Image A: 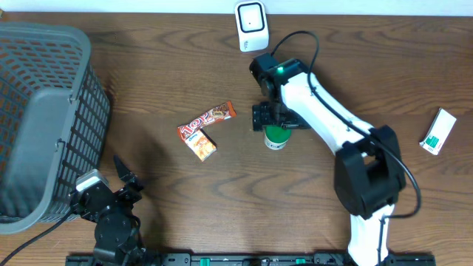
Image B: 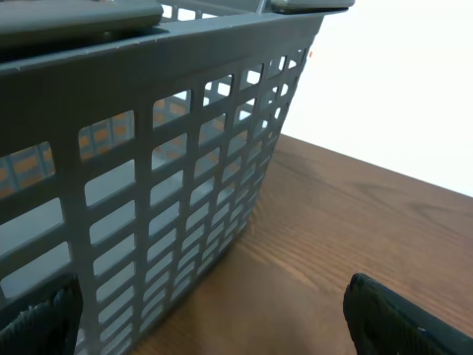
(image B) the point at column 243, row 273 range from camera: 36.3 centimetres
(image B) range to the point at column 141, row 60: 10.1 centimetres
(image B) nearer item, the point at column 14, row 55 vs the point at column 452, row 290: the point at column 14, row 55
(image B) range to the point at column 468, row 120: 53.4 centimetres
